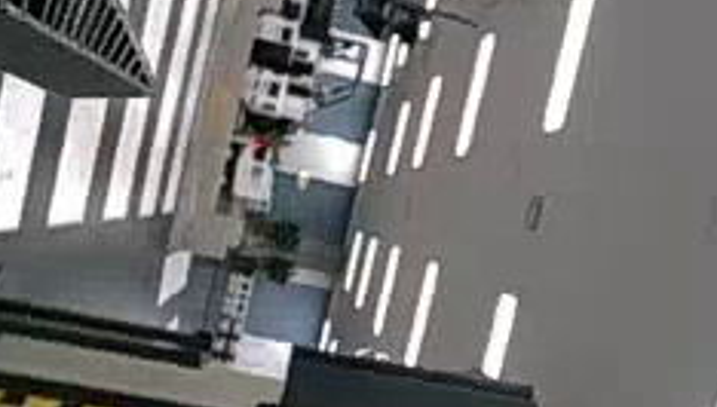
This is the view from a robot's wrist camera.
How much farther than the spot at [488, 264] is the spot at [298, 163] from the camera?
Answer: Roughly 4.73 metres
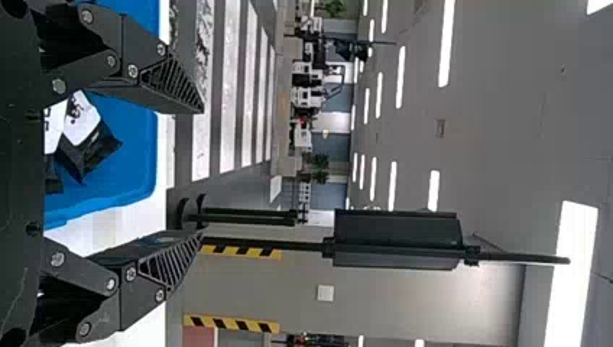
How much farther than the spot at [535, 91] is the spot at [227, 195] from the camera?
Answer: Roughly 1.09 metres
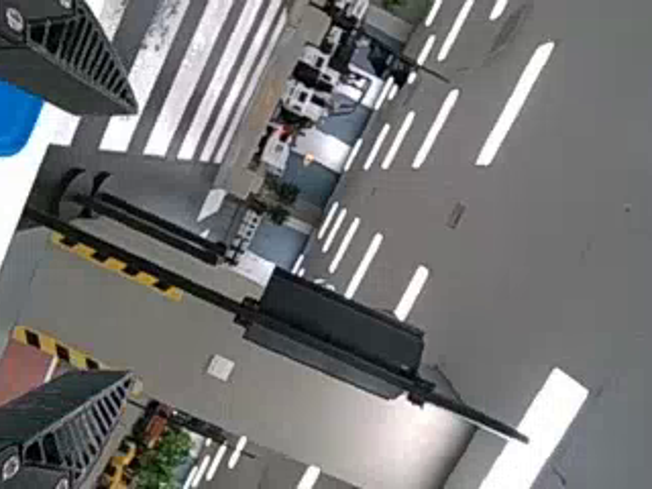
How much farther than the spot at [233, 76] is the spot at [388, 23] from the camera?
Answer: Roughly 4.84 metres
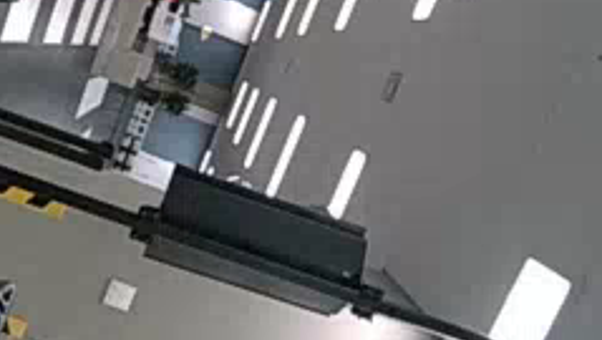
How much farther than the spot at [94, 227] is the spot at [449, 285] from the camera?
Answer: Roughly 0.59 metres
